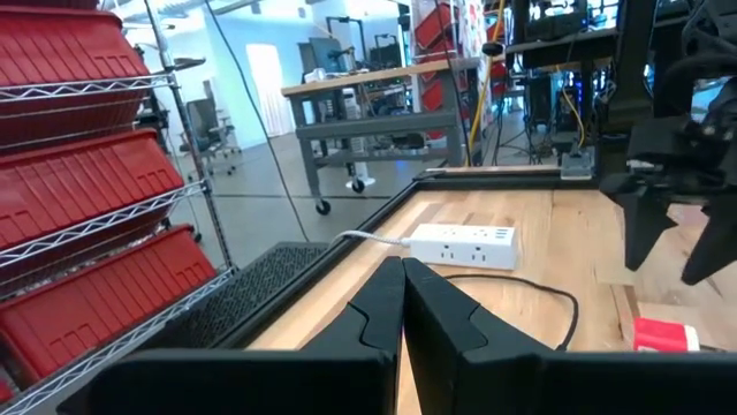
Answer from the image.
> Discarding the one that sits lower in the picture, which of the small red charger block near column 661, row 336 or the white power strip is kept? Answer in JSON.
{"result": "the white power strip"}
> Viewing the camera frame correctly, on which side of the gripper is the small red charger block near column 661, row 336, right or left? Answer in JSON.
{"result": "right"}
> Would nudging the white power strip leftward in the camera's view give it more room from the small red charger block near column 661, row 336? Answer in JSON.
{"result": "yes"}
> Measuring the gap starting at the white power strip and ending at the gripper, which direction would the ruler point, from the camera's view, right or left? Answer in JSON.
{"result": "left"}
> In a Cartesian frame with y pointing up over the image, would subtracting the y of the small red charger block near column 661, row 336 from the y of the white power strip give a negative or positive number? Answer in JSON.
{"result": "positive"}
